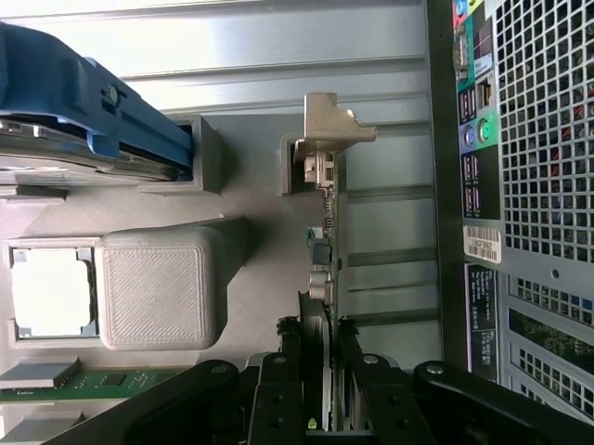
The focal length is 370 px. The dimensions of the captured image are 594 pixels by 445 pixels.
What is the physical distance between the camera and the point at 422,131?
0.742 feet

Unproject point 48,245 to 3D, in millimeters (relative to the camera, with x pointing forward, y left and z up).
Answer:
(209, 143, -11)

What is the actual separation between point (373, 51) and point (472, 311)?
0.169 metres

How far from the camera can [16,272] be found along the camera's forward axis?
207mm

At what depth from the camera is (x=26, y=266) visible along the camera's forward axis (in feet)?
0.679

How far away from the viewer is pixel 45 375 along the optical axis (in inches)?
8.06

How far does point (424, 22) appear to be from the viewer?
0.212m

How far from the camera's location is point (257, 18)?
0.221 meters

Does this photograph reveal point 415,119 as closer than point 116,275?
No

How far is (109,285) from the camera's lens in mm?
84

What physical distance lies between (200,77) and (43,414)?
0.232m

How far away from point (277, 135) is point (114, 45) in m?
0.114

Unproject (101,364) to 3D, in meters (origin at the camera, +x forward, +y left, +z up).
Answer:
(0.226, 0.122, -0.086)

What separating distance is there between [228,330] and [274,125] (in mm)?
129

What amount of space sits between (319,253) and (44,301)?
165mm

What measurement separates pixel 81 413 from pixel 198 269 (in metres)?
0.212

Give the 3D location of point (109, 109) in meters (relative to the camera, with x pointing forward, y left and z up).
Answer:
(0.098, 0.050, 0.032)

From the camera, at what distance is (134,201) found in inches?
8.73

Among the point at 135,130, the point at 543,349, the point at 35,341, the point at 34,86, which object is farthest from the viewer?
the point at 35,341

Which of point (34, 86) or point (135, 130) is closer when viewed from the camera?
point (34, 86)

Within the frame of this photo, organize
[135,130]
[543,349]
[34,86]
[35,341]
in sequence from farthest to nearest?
[35,341], [543,349], [135,130], [34,86]

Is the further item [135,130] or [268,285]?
[268,285]

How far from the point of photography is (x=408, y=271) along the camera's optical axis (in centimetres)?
23.2
